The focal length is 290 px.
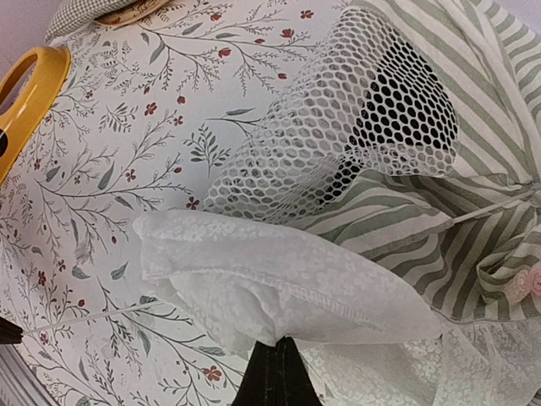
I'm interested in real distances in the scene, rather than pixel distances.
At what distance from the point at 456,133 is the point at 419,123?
3.2cm

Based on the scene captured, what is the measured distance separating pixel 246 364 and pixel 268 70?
0.28 meters

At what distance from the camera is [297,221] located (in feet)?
0.67

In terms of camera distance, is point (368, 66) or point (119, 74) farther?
point (119, 74)

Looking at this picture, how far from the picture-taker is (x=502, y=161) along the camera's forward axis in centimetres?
15.8

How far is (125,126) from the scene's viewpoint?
0.29 meters

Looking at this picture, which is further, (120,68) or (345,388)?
(120,68)

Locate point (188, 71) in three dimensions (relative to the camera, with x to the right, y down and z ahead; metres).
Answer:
(-0.094, -0.148, 0.298)

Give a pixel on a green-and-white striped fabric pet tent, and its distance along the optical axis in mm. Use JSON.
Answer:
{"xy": [482, 101], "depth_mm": 149}

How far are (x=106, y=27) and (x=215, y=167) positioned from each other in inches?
14.14

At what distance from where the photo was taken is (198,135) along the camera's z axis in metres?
0.27

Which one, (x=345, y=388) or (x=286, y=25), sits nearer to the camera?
(x=345, y=388)

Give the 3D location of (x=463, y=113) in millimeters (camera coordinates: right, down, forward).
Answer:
(128, -59, 157)

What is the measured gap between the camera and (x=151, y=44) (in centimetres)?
32.5

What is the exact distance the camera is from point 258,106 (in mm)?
269

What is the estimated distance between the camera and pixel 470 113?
155 mm

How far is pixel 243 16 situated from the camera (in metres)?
0.31

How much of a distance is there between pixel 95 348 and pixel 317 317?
26.9 centimetres
